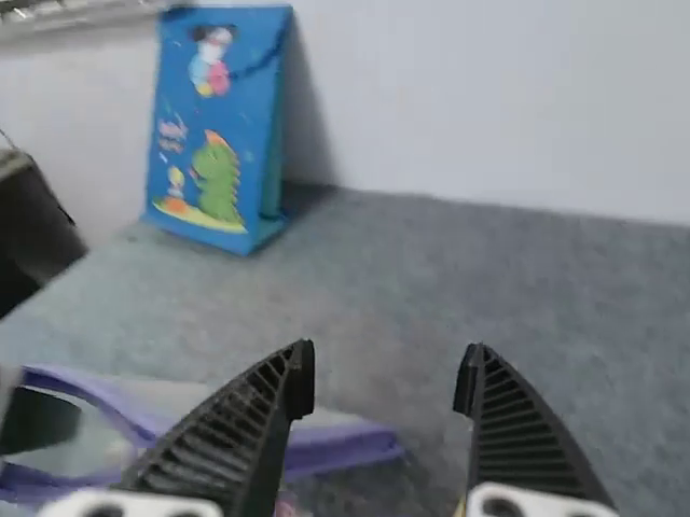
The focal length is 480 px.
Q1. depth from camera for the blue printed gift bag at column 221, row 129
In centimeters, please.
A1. ~53.6 cm.

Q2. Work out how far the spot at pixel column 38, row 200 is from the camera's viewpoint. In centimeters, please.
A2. ~123.8 cm.

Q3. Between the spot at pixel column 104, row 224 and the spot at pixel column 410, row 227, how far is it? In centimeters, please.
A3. ~89.6 cm.

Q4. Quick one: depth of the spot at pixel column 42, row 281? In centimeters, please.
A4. ~136.5 cm.

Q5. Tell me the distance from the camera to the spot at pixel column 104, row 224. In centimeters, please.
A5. ~113.1 cm.

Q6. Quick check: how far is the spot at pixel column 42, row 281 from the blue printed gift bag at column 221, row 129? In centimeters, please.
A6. ~112.2 cm.

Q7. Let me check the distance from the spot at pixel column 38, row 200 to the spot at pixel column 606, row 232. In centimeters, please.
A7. ~131.3 cm.

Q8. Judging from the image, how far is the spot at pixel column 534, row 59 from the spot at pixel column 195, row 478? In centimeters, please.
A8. ~40.4 cm.

